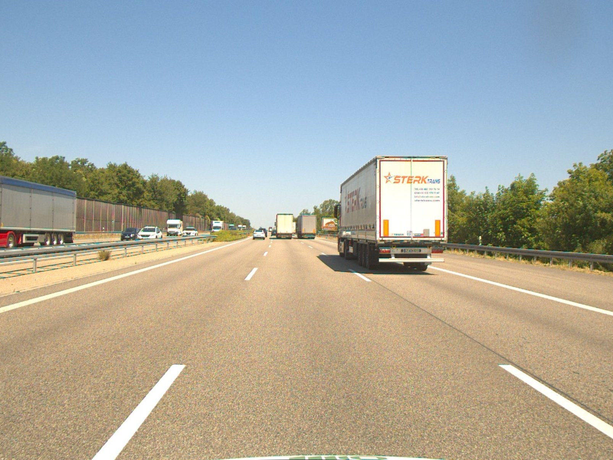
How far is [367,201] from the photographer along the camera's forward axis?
2490 centimetres

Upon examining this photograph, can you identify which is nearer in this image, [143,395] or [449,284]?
[143,395]

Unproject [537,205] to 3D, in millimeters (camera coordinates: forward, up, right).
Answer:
(45749, 1729, 17092)

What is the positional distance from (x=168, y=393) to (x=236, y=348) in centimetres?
223

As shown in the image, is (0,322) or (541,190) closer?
(0,322)

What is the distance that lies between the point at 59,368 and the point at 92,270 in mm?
16165

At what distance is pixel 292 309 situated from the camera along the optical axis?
11.8 m

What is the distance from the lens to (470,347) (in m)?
8.23

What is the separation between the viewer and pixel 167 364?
6939 mm

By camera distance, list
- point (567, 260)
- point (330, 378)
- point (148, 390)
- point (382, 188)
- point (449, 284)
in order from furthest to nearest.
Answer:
1. point (567, 260)
2. point (382, 188)
3. point (449, 284)
4. point (330, 378)
5. point (148, 390)

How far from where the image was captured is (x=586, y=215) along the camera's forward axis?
112 feet

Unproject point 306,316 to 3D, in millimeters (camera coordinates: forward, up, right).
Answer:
(11030, -1462, -1)

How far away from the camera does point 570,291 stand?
1650 cm

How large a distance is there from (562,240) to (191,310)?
28727 millimetres

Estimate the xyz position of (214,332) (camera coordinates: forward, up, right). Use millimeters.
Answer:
(9047, -1431, -1345)

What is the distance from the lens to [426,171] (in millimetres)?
21052

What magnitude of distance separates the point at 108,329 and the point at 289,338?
9.33ft

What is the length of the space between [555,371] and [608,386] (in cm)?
76

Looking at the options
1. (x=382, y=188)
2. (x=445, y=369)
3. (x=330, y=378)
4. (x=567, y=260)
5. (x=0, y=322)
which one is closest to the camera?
(x=330, y=378)

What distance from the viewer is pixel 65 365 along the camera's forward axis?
22.7ft

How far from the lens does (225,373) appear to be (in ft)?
21.5

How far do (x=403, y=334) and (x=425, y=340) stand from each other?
541 mm

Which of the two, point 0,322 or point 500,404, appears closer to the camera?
point 500,404
